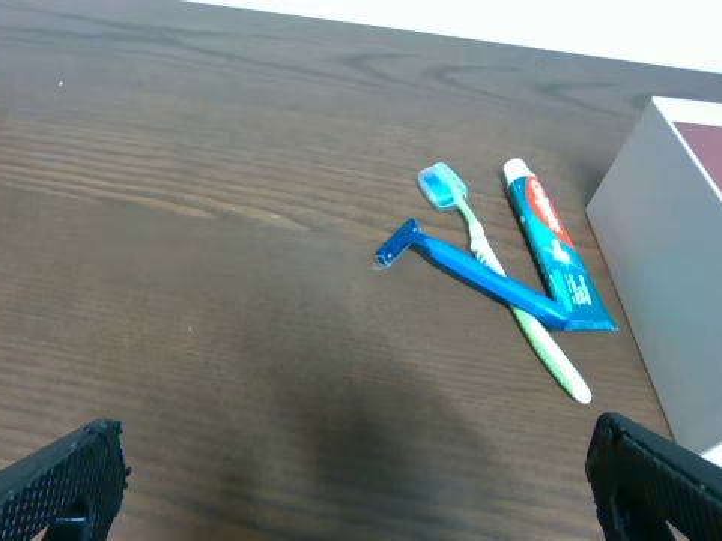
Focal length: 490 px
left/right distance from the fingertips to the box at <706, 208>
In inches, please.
6.9 in right

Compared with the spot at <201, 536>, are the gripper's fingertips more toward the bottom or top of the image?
top

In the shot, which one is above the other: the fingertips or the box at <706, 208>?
the box at <706, 208>

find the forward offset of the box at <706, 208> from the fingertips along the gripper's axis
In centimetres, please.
15.5 cm

